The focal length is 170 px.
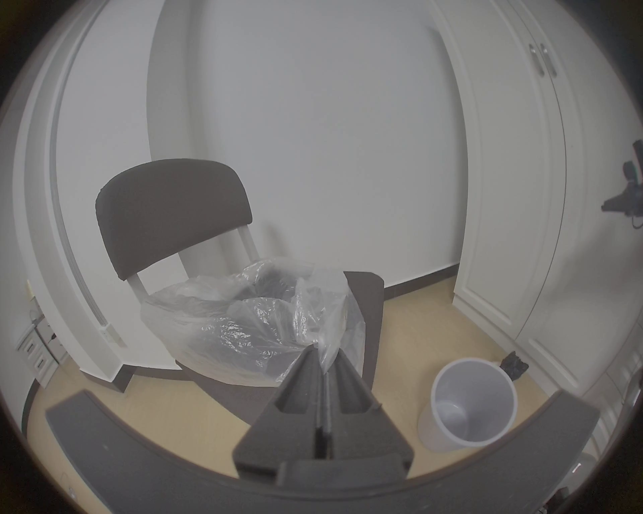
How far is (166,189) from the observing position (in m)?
0.266

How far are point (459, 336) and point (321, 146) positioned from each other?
1.012 m

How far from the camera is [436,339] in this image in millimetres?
638

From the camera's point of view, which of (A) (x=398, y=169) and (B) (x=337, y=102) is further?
(A) (x=398, y=169)

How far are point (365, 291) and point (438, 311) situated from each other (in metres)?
0.698

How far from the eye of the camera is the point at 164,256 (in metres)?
0.270

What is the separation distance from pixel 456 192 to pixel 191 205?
1168mm

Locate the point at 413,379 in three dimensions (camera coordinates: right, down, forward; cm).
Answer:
(34.6, 45.6, 51.1)

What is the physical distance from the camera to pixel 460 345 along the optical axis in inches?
22.37

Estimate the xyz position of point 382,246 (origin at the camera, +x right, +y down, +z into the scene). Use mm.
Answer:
(301, -51, 815)

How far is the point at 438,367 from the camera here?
52.0 centimetres

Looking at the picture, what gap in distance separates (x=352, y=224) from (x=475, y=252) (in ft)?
1.854

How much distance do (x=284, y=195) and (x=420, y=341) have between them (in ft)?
2.785

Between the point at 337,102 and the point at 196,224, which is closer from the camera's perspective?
the point at 196,224

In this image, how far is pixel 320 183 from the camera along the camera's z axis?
2.167 feet

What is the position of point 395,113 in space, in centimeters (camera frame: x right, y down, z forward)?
(32.9, -63.2, 58.4)

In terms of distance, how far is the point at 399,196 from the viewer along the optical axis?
2.412ft

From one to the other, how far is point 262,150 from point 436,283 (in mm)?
1203

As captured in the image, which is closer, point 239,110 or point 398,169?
point 239,110

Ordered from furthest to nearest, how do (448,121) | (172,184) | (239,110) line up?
(448,121)
(239,110)
(172,184)

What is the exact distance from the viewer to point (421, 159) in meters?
0.683

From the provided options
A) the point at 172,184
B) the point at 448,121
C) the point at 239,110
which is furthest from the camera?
the point at 448,121

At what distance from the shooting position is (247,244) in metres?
0.518
